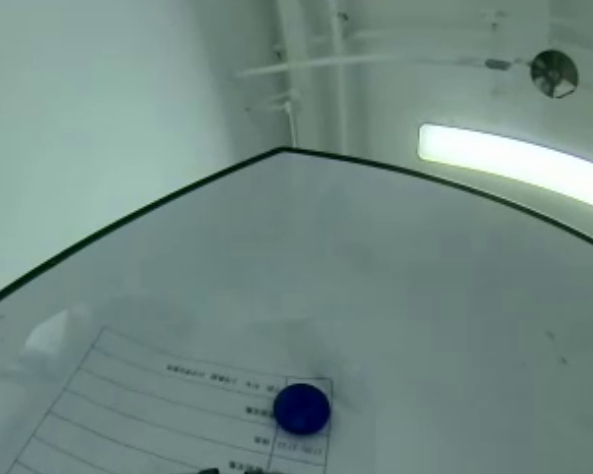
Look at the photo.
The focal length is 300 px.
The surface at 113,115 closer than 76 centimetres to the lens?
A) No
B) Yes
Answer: A
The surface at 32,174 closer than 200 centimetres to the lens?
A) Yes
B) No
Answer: A
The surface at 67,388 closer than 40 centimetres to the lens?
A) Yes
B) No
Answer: A
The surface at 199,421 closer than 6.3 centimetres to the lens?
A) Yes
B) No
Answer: B
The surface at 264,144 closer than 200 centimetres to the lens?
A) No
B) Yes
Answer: A
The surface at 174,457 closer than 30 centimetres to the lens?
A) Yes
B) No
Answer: A
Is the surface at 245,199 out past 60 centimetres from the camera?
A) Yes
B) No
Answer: B
